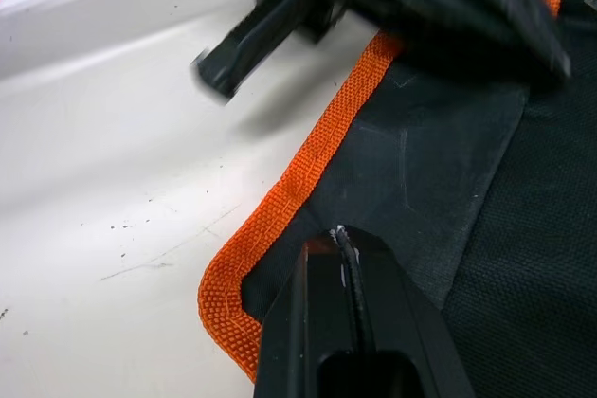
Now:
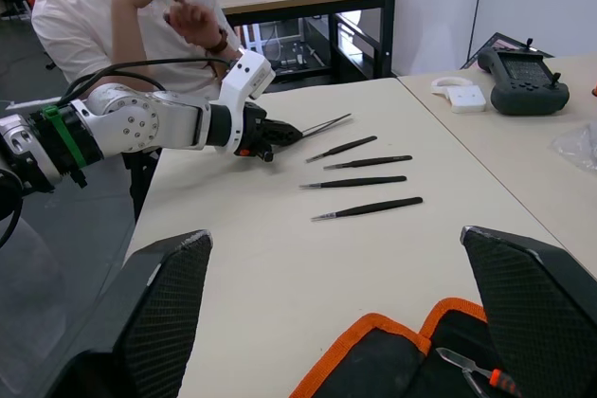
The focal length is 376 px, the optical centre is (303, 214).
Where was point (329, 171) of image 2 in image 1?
out of view
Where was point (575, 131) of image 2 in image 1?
out of view
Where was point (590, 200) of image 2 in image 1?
out of view
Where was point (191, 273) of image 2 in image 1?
on the gripper
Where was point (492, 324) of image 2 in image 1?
on the gripper
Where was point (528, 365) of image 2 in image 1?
on the gripper
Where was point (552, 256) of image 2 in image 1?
on the gripper
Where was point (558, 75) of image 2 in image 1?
out of view
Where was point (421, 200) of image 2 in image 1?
out of view
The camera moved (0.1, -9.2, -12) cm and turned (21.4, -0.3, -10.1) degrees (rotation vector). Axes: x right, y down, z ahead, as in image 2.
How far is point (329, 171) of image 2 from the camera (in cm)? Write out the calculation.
Match in image 1: out of view, so can't triangulate
Depth by eye ≈ 45.6 cm
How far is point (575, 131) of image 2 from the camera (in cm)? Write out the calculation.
Match in image 1: out of view, so can't triangulate
Depth by eye ≈ 47.3 cm
